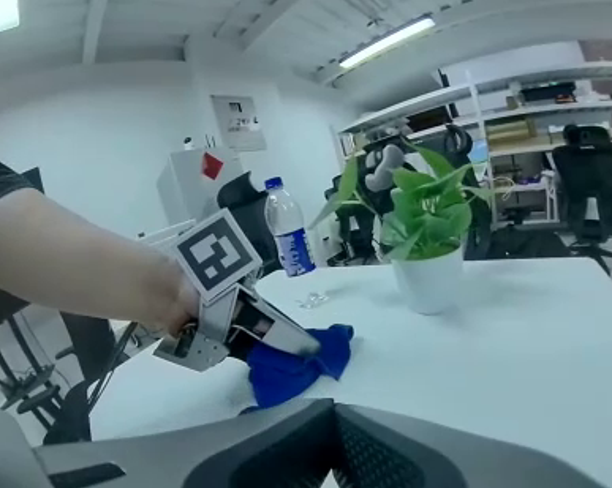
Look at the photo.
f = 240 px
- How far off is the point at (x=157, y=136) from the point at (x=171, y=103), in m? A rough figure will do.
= 0.4
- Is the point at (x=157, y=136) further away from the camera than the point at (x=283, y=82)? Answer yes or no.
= no
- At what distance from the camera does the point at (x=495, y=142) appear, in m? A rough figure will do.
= 2.2
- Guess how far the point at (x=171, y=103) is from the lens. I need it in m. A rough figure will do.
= 1.9
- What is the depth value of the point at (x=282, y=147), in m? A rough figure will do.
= 2.7
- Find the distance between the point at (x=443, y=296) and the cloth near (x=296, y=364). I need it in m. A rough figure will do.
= 0.2
